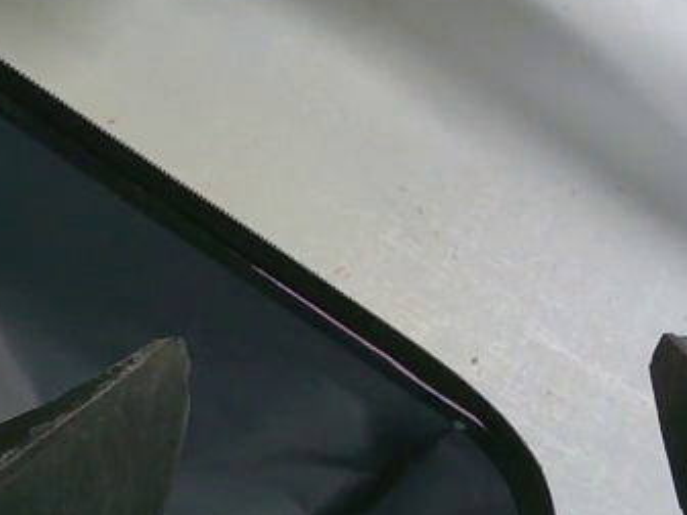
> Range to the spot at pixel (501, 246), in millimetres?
442 mm.
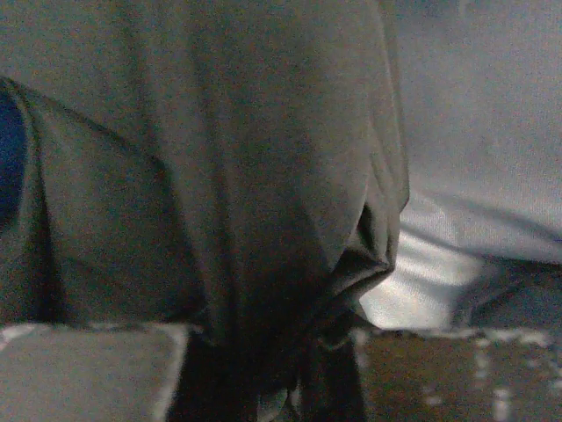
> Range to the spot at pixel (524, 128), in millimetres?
101 mm.
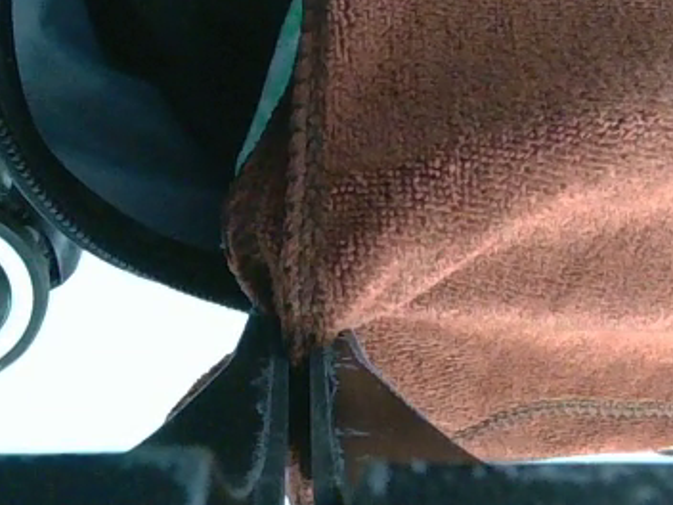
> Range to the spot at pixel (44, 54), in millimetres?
158 mm.
